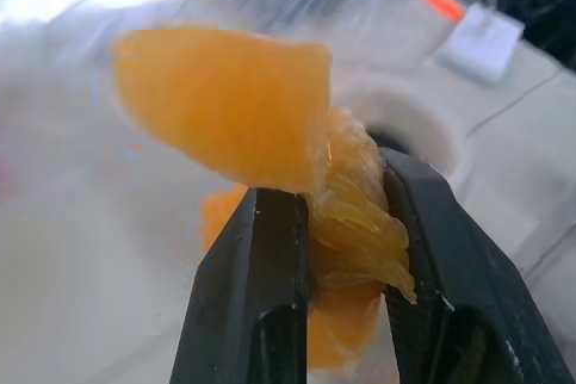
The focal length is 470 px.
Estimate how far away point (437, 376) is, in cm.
6.4
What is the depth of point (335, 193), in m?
0.073
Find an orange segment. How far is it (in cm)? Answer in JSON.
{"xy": [237, 100], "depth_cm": 7.0}
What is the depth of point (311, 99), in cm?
7.2
